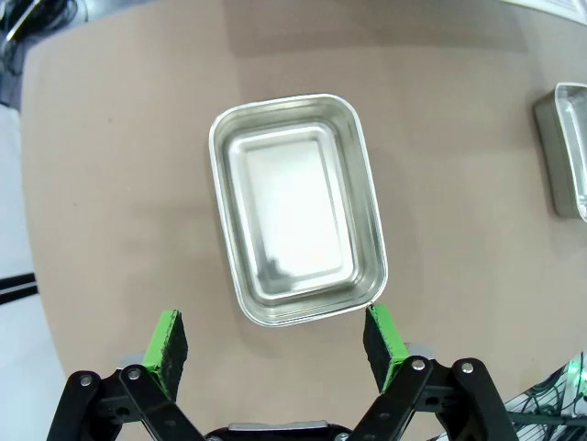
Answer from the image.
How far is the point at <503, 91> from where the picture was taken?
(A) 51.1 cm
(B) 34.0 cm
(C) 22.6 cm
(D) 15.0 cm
(B)
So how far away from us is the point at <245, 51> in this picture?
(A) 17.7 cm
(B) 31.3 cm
(B)
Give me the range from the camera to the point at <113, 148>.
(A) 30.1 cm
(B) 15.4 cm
(A)
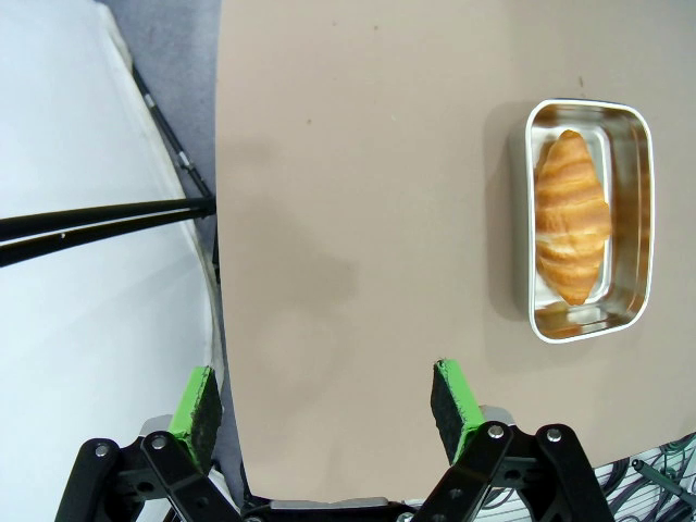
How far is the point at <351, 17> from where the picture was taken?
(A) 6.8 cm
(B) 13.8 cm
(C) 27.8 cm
(C)
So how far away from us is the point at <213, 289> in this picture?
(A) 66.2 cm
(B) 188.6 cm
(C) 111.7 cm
(C)
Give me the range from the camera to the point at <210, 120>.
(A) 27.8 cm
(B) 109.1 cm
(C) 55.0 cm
(B)
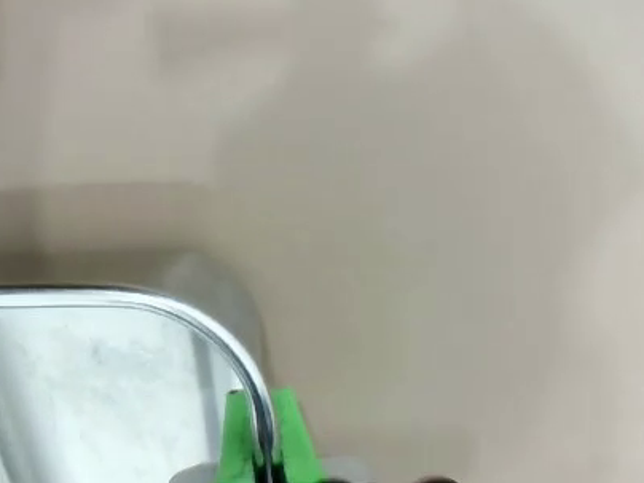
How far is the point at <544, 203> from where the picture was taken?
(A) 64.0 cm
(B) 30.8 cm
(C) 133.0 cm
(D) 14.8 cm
(D)
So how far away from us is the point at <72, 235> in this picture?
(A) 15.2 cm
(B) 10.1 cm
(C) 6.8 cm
(A)
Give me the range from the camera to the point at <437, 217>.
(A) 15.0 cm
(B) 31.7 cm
(A)
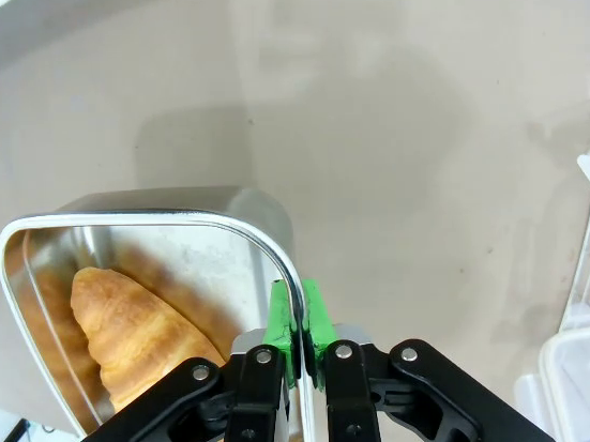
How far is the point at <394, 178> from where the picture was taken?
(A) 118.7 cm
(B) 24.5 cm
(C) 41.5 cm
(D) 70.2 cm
(B)
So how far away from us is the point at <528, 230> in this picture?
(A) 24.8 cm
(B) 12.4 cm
(A)
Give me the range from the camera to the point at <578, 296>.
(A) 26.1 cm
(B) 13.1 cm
(A)
